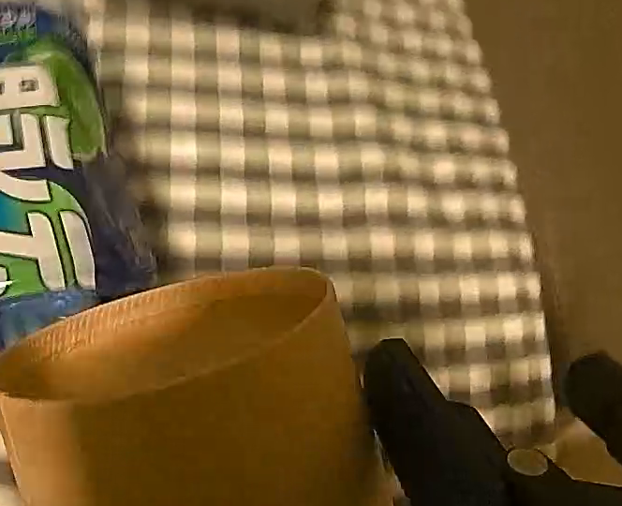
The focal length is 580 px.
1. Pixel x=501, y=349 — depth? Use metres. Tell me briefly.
It's 0.242 m away.
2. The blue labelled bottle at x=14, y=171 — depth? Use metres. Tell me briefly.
It's 0.130 m away.
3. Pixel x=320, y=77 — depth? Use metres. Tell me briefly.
It's 0.257 m away.
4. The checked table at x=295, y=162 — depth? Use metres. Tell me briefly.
It's 0.237 m away.
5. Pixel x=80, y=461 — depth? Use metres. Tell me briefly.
It's 0.073 m away.
